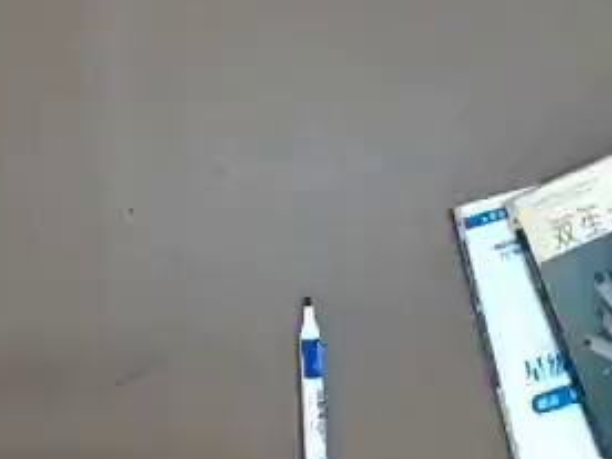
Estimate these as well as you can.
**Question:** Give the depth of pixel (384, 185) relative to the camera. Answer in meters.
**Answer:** 0.631

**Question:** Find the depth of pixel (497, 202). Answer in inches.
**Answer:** 24.8

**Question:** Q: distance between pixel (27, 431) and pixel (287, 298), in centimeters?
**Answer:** 20.6

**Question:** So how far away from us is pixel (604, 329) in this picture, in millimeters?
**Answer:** 625

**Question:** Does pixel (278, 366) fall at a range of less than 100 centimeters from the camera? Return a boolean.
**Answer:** true

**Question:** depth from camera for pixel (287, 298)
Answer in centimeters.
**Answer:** 61.6

